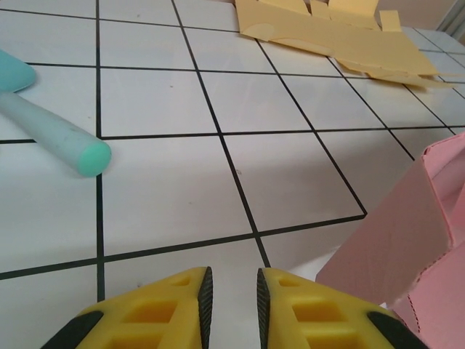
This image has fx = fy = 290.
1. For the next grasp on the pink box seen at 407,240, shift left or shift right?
Pretty sure it's right.
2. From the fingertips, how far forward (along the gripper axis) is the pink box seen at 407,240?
The pink box seen at 407,240: 6 millimetres.
